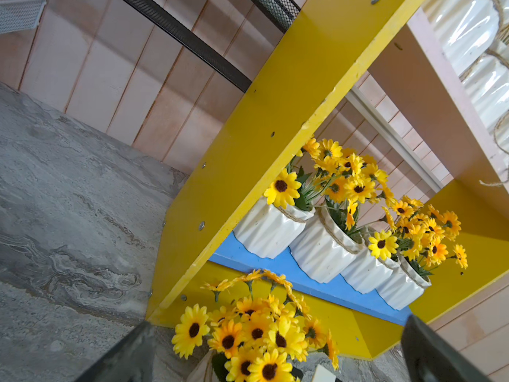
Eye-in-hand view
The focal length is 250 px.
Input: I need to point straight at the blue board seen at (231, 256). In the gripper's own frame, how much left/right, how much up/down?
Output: Shift 53 mm left and 105 mm down.
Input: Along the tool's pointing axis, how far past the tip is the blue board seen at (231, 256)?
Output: Roughly 155 mm ahead of the tips.
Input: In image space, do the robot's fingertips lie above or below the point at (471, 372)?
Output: The robot's fingertips appear above the point at (471, 372) in the photo.
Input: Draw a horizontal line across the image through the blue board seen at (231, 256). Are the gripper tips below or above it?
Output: In the image, the gripper tips are below the blue board seen at (231, 256).
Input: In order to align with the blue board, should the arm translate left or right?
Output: Looks like left.
